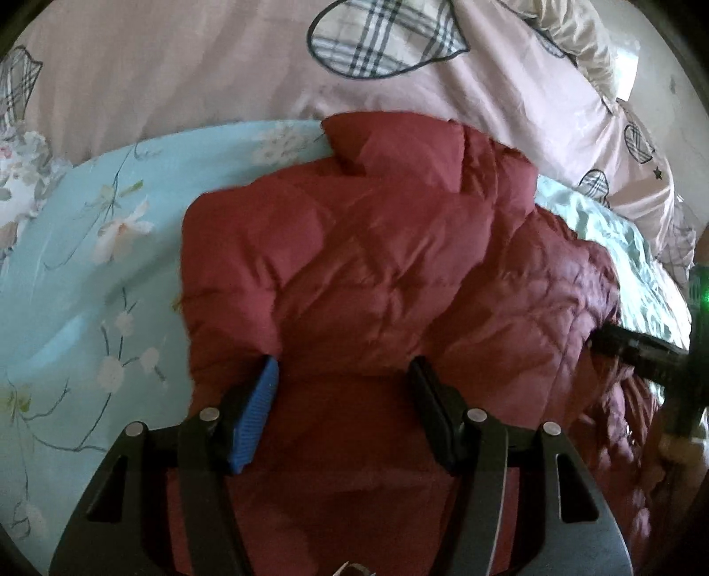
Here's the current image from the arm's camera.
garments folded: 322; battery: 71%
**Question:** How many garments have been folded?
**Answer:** 322 garments

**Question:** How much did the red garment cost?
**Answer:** Can't tell from the photo.

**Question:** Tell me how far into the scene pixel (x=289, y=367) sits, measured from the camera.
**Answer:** ~110 millimetres.

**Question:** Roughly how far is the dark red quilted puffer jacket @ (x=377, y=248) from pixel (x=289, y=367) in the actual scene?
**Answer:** ~66 millimetres.

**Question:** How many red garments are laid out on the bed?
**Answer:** There is one red garment.

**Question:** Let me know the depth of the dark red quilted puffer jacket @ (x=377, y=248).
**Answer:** ~126 millimetres.

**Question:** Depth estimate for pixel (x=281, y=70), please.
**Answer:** ~216 millimetres.

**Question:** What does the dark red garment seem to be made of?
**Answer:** It seems to be made of a thin, shiny padded fabric, perhaps nylon or polyester.

